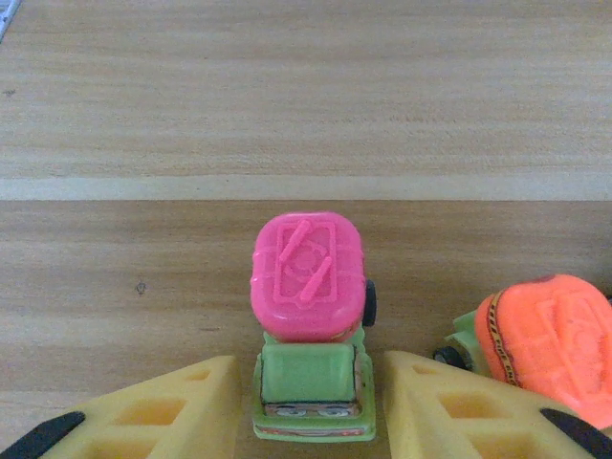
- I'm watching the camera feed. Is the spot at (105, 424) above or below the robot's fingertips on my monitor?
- The spot at (105, 424) appears below the robot's fingertips in the image.
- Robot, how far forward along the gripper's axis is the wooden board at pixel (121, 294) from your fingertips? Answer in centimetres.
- Around 2.5 cm to go.
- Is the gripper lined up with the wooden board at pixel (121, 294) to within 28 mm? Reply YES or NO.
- NO
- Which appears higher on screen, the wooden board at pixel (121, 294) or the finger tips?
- In the camera image, the wooden board at pixel (121, 294) appears higher than the finger tips.
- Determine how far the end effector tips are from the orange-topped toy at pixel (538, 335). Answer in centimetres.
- Approximately 5.1 cm.
